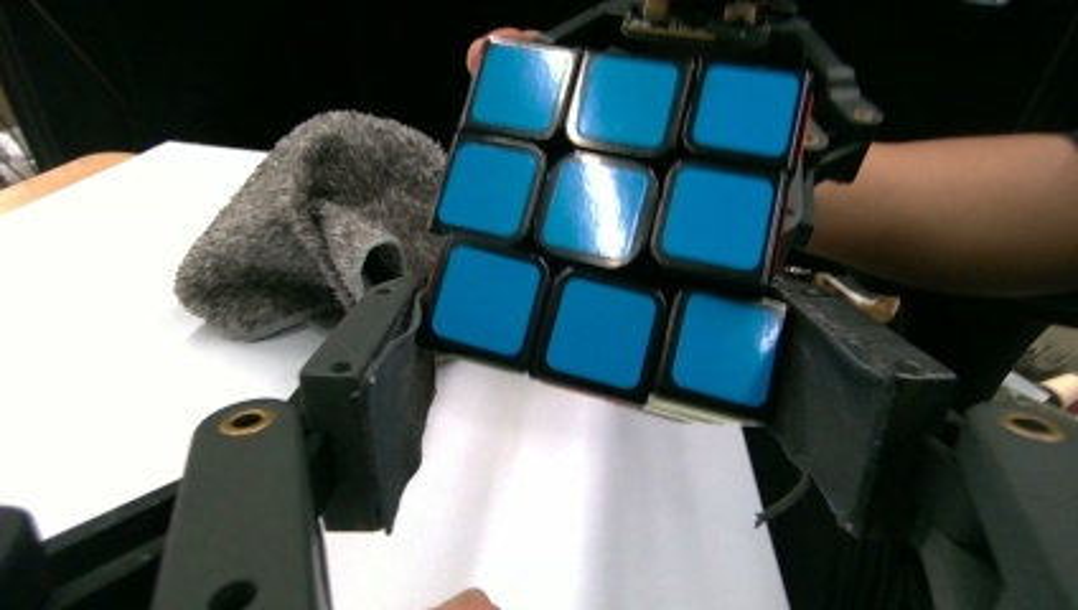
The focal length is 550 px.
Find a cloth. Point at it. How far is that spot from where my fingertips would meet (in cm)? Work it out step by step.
Where the fingertips would meet: pixel (585, 341), depth: about 11.4 cm
Cloth: pixel (301, 230), depth: about 25.7 cm
Ahead = object depth - fingertip depth = 25.7 - 11.4 = 14.3 cm
Right of the fingertips: about -12.1 cm
Down from the fingertips: about -4.3 cm
Straight-line distance = sqrt(ahead^2 + right^2 + down^2) = sqrt(14.3^2 + (-12.1)^2 + (-4.3)^2) = 19.2 cm
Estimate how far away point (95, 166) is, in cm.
51.8
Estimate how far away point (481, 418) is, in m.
0.26
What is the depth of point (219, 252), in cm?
27.5
